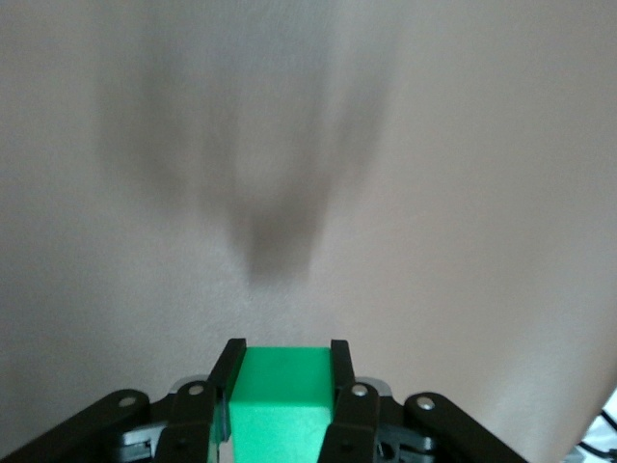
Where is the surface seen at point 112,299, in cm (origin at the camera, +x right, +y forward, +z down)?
(-11.7, 21.9, 3.8)

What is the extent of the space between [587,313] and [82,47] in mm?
344

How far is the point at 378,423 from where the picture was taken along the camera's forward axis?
103 mm

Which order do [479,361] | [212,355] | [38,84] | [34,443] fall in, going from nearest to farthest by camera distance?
[34,443]
[38,84]
[212,355]
[479,361]

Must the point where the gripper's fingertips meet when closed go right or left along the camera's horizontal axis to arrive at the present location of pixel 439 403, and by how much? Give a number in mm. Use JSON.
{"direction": "right", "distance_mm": 48}

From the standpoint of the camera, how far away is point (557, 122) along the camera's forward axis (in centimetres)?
21.3

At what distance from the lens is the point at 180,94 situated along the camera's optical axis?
0.186m

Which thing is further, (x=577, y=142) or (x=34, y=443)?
(x=577, y=142)

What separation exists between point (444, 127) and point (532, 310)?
141 millimetres

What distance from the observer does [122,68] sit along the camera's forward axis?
0.590ft

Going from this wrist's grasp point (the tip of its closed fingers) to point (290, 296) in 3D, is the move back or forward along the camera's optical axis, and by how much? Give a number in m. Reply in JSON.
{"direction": "forward", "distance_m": 0.066}

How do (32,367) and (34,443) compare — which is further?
(32,367)

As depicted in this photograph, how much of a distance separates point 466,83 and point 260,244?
14.3 cm

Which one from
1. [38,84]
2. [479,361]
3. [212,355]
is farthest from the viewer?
[479,361]

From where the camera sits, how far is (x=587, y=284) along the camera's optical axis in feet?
0.822

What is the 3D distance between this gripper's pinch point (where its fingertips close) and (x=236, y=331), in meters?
0.078

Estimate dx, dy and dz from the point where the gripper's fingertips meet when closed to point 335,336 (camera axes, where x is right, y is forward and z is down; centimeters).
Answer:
(2.6, 7.8, 0.3)

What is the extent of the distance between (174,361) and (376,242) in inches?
5.78

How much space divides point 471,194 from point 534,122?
2.06 inches

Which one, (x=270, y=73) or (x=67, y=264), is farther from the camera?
(x=67, y=264)

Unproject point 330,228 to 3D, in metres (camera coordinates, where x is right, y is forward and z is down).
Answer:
(0.011, 0.218, -0.004)

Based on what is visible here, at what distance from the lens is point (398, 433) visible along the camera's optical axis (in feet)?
0.346

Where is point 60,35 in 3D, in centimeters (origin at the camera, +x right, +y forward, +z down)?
(-11.7, 17.3, -9.4)

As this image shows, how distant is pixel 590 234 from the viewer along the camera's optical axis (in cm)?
23.9

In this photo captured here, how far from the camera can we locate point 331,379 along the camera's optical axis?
0.439 ft

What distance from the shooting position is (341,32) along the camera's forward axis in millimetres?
185

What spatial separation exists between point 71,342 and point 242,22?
20.6 cm
